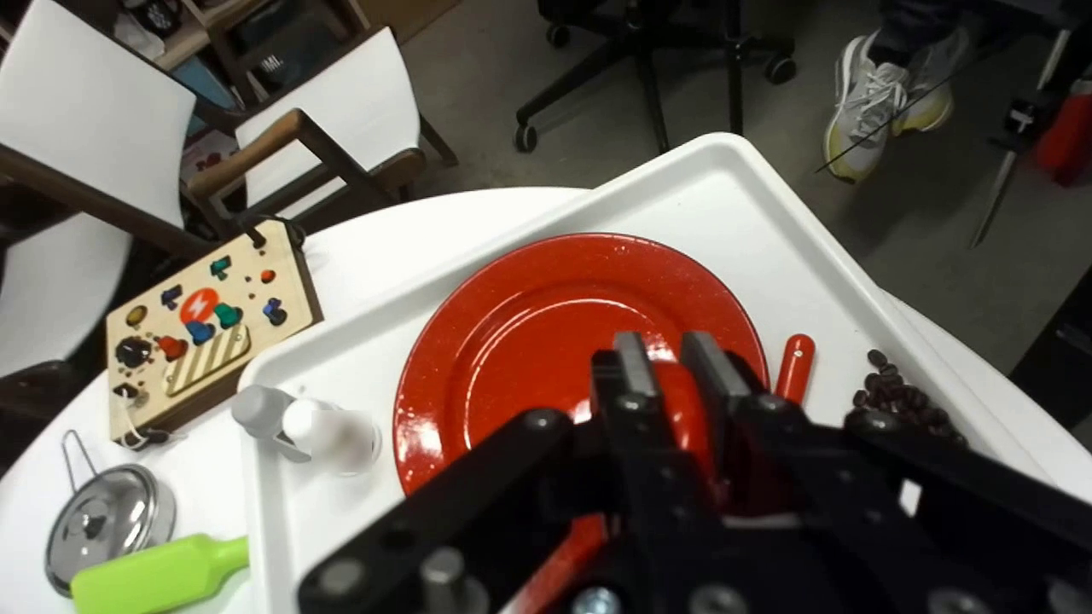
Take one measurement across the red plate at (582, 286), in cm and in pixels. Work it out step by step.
True size ≈ 25.2 cm
Edges: (399, 391), (727, 289)
Size in pixels = √((727 − 399)² + (391 − 289)²) = 343 px
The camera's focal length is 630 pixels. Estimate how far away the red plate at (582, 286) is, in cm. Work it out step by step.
Distance from the camera = focal length × true size ÷ size in pixels = 630 × 25.2 ÷ 343 = 46.3 cm
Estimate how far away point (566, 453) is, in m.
0.11
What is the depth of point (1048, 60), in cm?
41.4
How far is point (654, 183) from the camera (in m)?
0.52
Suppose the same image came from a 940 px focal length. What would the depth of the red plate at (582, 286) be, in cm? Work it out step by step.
Distance from the camera = focal length × true size ÷ size in pixels = 940 × 25.2 ÷ 343 = 69.1 cm
